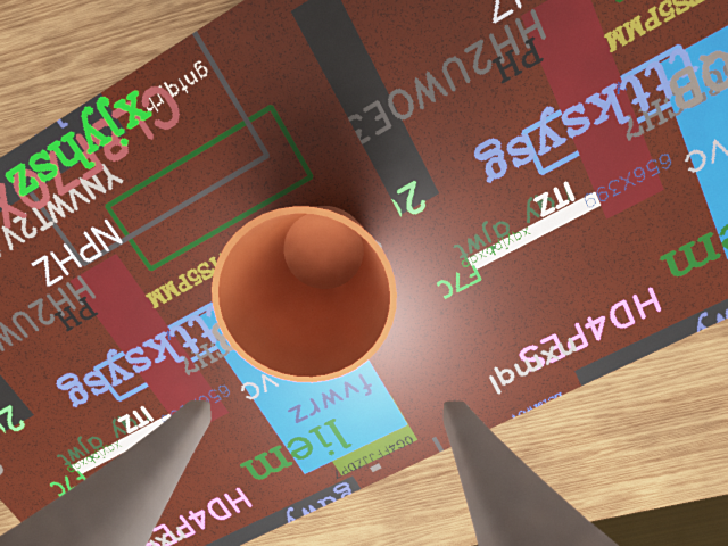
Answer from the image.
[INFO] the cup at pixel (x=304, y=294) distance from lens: 0.305 m.
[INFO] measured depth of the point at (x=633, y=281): 0.321 m.
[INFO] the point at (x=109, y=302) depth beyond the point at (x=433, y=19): 0.047 m.
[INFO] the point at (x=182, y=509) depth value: 0.371 m.
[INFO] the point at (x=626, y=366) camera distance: 0.341 m.
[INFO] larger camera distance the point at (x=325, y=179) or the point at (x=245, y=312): The point at (x=325, y=179).
